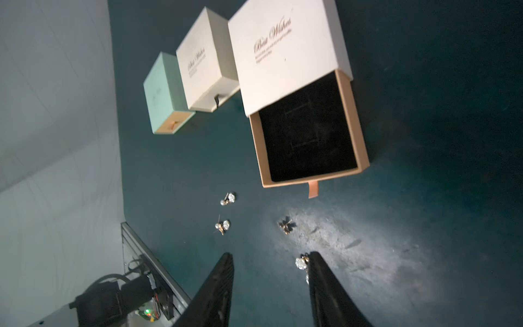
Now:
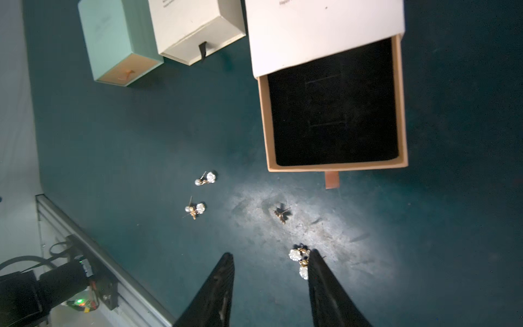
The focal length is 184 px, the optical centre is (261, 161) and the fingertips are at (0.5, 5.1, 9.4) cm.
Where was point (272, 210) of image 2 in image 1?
[278, 222]
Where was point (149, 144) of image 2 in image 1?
[189, 175]
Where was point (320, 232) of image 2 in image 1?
[319, 240]
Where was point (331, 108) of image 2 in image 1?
[305, 130]
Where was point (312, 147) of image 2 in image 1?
[296, 163]
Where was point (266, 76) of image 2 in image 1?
[257, 113]
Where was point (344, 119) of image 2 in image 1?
[316, 138]
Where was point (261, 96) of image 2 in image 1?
[252, 129]
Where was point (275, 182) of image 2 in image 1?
[278, 198]
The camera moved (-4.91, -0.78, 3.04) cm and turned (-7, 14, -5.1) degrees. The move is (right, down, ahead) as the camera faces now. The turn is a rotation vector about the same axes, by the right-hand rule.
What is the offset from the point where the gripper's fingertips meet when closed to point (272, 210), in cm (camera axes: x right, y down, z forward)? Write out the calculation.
Same point in image 1: (278, 222)
Lens distortion: small
With the camera's turn undone = (278, 222) rotated by (7, -14, 5.1) degrees = (229, 198)
Parallax in x = 229 - 272 = -43 px
Pixels from centre = 229 - 261 = -32 px
Depth = (focal length * move right - pixels from centre * move ahead) / parallax = (184 * (-4.91) - (-32) * 3.04) / (-43) = (-903.44 - (-97.28)) / (-43) = -806.16 / (-43) = 18.7 cm
Right of the camera: about 1.1 cm
Down from the camera: about 4.6 cm
Offset = (right, down, depth) - fingertips = (1.1, 4.6, 18.7) - (0.5, 5.1, 9.4) = (0.6, -0.5, 9.3) cm
Is that point where the fingertips would close? no
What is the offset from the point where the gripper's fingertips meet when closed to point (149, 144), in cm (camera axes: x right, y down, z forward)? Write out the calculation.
Same point in image 1: (189, 175)
Lens distortion: small
With the camera's turn undone = (189, 175) rotated by (7, -14, 5.1) degrees = (130, 143)
Parallax in x = 130 - 149 = -19 px
Pixels from centre = 130 - 261 = -131 px
Depth = (focal length * move right - pixels from centre * move ahead) / parallax = (184 * (-4.91) - (-131) * 3.04) / (-19) = (-903.44 - (-398.24)) / (-19) = -505.2 / (-19) = 26.6 cm
Right of the camera: about -16.4 cm
Down from the camera: about -2.4 cm
Offset = (right, down, depth) - fingertips = (-16.4, -2.4, 26.6) - (0.5, 5.1, 9.4) = (-16.9, -7.5, 17.2) cm
Is that point where the fingertips would close? no
